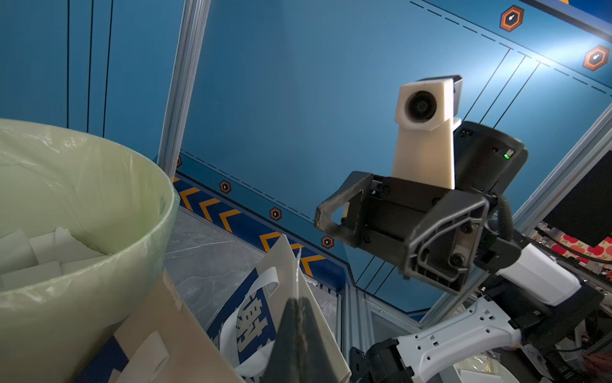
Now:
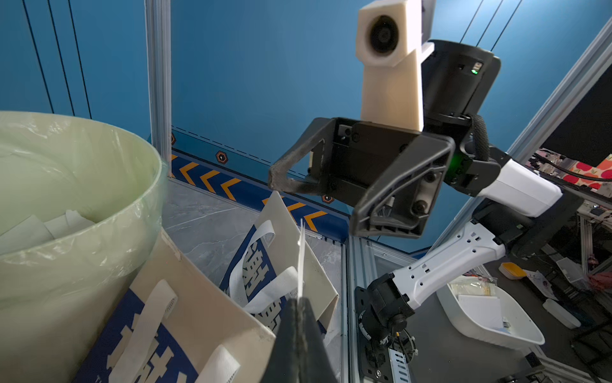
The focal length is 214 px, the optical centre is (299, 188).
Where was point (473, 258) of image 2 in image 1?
[486, 338]
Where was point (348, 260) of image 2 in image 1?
[343, 314]
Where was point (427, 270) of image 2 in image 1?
[436, 343]
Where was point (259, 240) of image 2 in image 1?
[261, 289]
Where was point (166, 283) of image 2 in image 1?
[159, 337]
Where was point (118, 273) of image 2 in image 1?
[106, 320]
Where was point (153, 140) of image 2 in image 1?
[159, 160]
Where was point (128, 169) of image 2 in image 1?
[135, 193]
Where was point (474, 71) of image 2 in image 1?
[506, 156]
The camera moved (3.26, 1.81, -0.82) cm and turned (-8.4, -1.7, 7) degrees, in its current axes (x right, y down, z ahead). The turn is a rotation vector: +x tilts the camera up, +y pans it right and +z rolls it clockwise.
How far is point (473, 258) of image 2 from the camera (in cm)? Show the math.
In image 1: (486, 338)
Lens distortion: small, but non-square pixels can throw off triangulation
Depth by eye ~ 38.7 cm
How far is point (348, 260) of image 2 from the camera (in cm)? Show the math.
In image 1: (343, 314)
Lens distortion: small, but non-square pixels can throw off triangulation
Depth by eye ~ 69.2 cm
